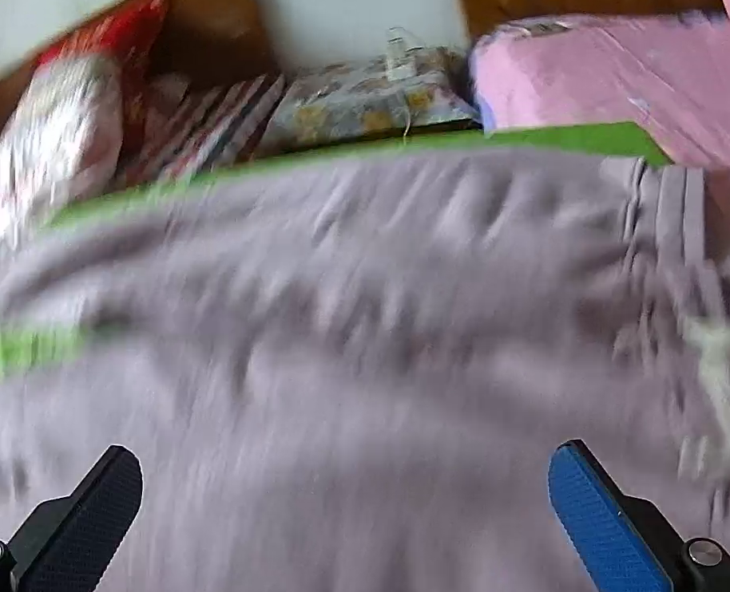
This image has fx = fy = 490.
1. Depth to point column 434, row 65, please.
1244 mm
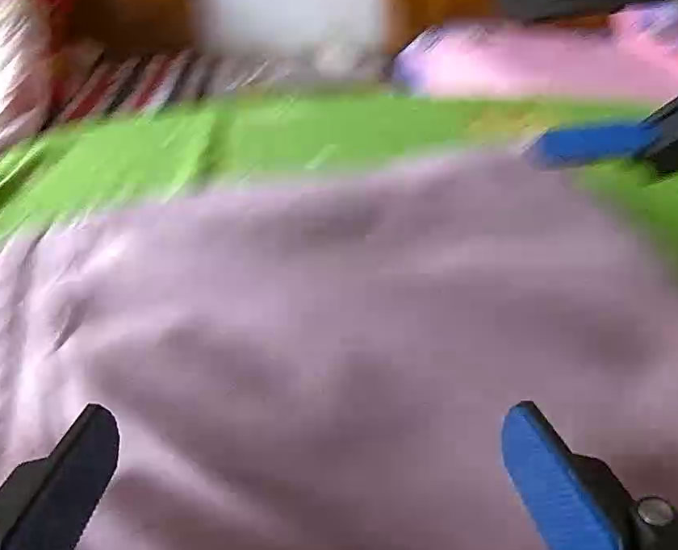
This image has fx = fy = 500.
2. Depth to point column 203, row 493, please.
121 mm
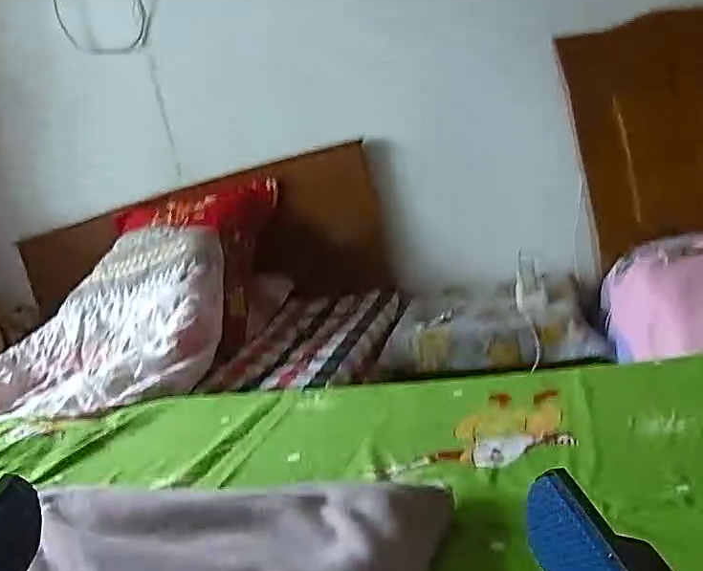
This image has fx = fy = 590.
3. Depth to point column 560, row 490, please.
102 mm
